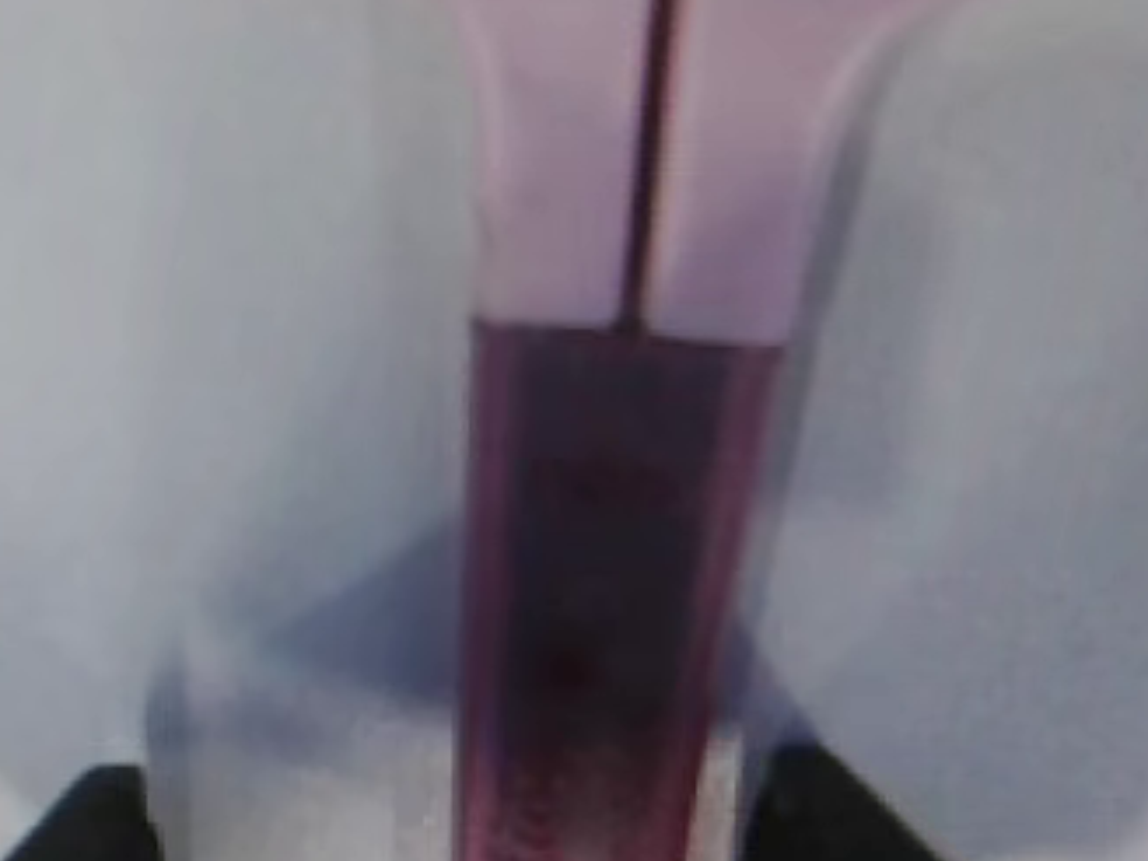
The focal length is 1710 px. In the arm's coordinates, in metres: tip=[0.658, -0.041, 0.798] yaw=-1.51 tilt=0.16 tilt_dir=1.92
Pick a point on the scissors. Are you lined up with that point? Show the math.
Scissors: at (621, 551)
Going straight down, the gripper lands at: (441, 809)
Offset right in the image ≈ 0.012 m
Offset up in the image ≈ 0.024 m
Image right, in the arm's axes = (cos(yaw), sin(yaw)) = (cos(-1.51), sin(-1.51)) = (0.061, -0.998)
Image up, in the arm's axes = (-sin(yaw), cos(yaw)) = (0.998, 0.061)
Move = offset right × image right + offset up × image up = 0.012 × (0.061, -0.998) + 0.024 × (0.998, 0.061) = (0.025, -0.011) m
New position = tip + move = (0.658, -0.041) + (0.025, -0.011) = (0.683, -0.052) m
Length of the move = √(0.025² + (-0.011)²) = 0.027 m
Lined up (within 0.02 m)? 0.027 ≥ 0.02, so no
